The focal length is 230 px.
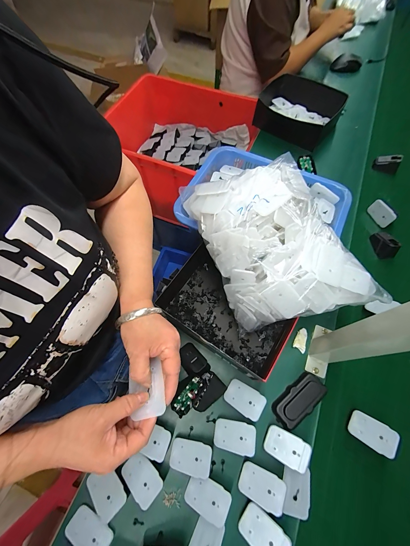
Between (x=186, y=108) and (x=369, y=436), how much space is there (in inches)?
50.68

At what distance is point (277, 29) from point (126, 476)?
1275 mm

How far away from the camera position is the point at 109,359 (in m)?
0.352

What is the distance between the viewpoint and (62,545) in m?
0.354

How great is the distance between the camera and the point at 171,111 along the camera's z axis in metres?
1.108

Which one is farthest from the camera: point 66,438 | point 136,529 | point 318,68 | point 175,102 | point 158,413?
point 175,102

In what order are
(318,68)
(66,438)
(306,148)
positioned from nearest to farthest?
1. (66,438)
2. (306,148)
3. (318,68)

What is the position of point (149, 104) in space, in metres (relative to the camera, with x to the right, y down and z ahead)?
(-0.266, -0.813, 1.115)

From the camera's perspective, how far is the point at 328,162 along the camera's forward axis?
29.76 inches

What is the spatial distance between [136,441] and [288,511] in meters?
0.318

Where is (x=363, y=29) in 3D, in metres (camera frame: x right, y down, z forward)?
(0.696, -1.068, 1.013)

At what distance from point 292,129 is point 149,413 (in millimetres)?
801

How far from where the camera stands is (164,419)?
0.440m

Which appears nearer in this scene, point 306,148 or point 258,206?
point 258,206

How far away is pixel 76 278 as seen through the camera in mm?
222

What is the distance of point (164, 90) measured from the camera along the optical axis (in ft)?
3.431

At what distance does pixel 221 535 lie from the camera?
1.190ft

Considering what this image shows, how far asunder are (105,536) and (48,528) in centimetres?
76.9

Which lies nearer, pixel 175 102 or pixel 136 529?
pixel 136 529

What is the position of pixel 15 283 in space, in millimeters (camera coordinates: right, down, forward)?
(-154, 9, 188)

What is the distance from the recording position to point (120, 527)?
37.0 cm

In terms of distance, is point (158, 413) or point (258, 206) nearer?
point (158, 413)

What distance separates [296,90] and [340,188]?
464 mm
